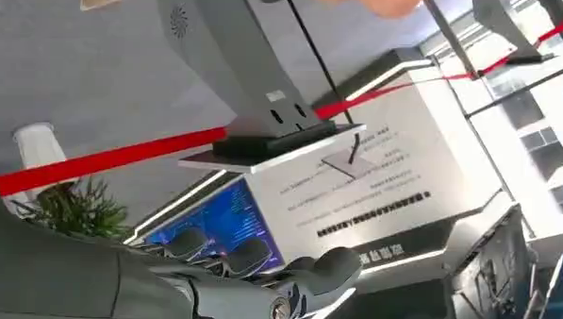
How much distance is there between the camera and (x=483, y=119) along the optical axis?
6.026m

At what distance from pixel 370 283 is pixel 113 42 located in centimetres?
536.6

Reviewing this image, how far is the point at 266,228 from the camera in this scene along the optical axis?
7.241 metres

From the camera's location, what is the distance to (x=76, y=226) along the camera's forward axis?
2.390 metres

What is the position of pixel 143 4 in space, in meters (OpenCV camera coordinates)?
(-0.668, -0.752, 1.919)

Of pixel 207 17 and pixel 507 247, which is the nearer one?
pixel 207 17

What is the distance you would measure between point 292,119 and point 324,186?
529.5 centimetres

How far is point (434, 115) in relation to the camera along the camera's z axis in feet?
17.403

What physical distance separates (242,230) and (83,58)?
574.8cm

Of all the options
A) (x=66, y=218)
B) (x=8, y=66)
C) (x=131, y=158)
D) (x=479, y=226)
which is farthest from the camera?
(x=479, y=226)

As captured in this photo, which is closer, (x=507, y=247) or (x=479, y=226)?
(x=507, y=247)

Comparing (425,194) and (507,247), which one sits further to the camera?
(425,194)

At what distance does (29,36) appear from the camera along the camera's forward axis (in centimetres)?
170.0

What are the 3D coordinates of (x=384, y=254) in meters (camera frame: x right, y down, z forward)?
(1.462, 1.372, 6.047)

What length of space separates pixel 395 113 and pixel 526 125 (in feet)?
5.826

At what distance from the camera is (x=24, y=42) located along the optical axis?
68.02 inches

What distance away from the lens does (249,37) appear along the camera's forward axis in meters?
1.243

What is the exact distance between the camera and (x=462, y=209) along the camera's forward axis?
209.04 inches

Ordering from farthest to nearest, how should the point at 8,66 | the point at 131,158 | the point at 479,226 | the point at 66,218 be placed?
the point at 479,226 > the point at 66,218 > the point at 8,66 > the point at 131,158

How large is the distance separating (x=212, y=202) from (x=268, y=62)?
6754 millimetres

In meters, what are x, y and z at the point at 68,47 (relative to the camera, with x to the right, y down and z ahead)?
(-1.053, -0.554, 1.917)

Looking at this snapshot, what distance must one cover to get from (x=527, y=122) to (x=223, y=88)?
5.713 metres

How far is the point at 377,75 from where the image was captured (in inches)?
217.44
